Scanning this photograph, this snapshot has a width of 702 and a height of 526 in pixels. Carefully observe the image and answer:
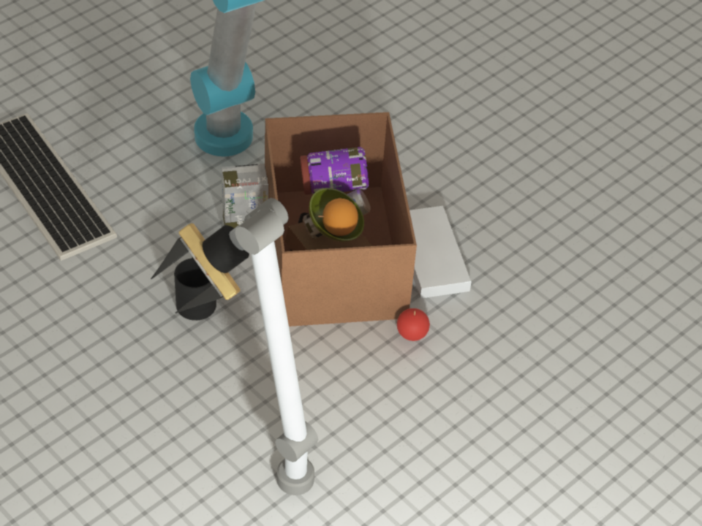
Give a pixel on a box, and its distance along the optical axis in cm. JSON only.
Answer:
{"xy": [437, 255], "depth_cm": 320.7}

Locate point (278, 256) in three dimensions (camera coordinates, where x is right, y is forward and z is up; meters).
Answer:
(-0.142, 3.030, 0.014)

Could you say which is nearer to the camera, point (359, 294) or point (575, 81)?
point (359, 294)

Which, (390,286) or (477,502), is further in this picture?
(390,286)

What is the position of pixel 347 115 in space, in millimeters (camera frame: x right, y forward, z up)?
(-7, 3204, 308)

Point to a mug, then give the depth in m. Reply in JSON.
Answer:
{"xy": [190, 288], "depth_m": 3.027}

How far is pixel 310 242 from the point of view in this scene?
3166 millimetres

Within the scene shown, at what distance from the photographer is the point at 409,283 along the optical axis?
9.996ft

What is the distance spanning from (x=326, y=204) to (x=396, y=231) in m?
0.173

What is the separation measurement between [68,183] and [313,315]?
2.113 feet

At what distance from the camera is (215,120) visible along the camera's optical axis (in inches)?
132.79

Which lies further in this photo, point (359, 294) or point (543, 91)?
point (543, 91)

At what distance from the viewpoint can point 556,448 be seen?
9.612 ft

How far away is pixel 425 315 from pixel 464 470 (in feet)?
1.118

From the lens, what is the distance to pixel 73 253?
3195 mm

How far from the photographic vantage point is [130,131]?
3.460m

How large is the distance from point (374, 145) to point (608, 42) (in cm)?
79.5

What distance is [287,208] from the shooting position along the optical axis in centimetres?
331.7

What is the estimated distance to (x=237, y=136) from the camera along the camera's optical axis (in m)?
3.412
